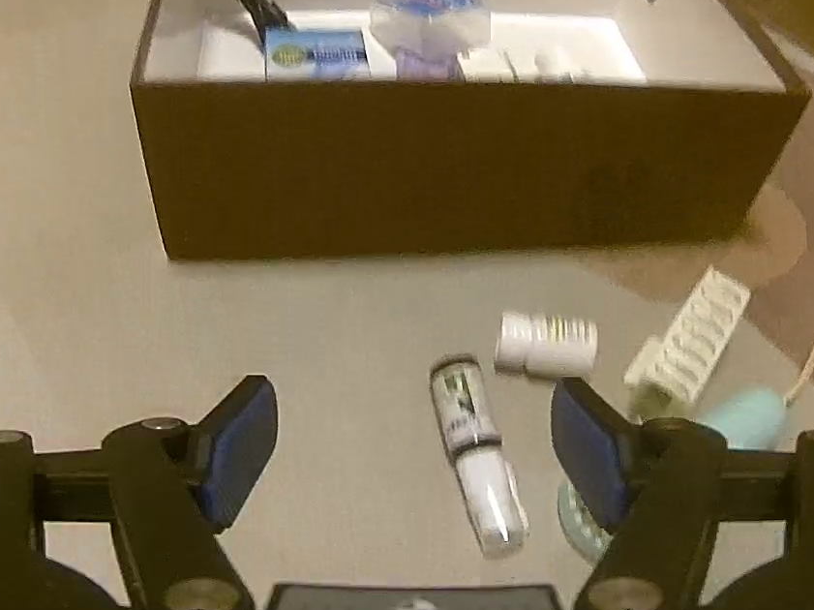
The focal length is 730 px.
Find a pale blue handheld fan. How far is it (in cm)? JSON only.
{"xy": [749, 411], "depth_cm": 31.6}
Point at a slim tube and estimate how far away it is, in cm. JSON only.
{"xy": [478, 464], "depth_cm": 29.9}
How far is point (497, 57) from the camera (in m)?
0.49
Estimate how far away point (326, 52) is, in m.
0.44
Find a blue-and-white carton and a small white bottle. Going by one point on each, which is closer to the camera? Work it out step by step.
Blue-and-white carton: at (318, 54), depth ≈ 44.4 cm
Small white bottle: at (546, 343), depth ≈ 33.7 cm
Depths: 33.7 < 44.4
Closer to the camera: small white bottle
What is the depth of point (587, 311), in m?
0.38
